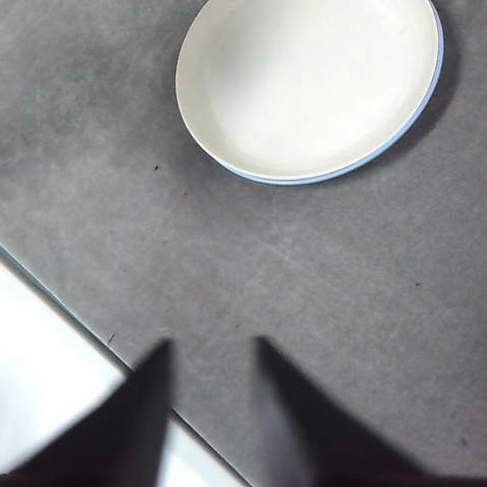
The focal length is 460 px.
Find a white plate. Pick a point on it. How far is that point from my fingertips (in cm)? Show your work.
Where the fingertips would meet: pixel (215, 351), depth ≈ 12.3 cm
White plate: pixel (305, 82), depth ≈ 37.9 cm
Ahead = object depth − fingertip depth = 37.9 − 12.3 = 25.6 cm
Right of the fingertips ≈ 7.7 cm
Down from the fingertips ≈ -16.1 cm
Total distance = √(ahead² + right² + down²) = √(25.6² + 7.7² + (-16.1)²) = 31.2 cm
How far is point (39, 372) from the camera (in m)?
0.403
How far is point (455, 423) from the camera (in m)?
0.280
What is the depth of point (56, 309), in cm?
42.0
